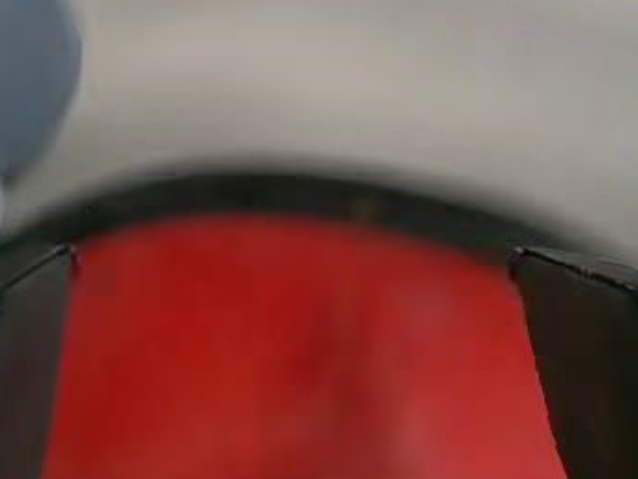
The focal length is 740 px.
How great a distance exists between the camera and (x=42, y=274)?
8.5 cm

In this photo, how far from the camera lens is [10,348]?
7.1 cm

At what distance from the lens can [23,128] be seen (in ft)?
0.66

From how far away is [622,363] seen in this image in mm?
81

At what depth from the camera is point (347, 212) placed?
228 millimetres

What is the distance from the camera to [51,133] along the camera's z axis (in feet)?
0.69

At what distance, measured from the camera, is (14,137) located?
0.20 meters

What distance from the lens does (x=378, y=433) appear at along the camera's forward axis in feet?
0.58

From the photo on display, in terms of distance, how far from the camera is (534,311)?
106mm
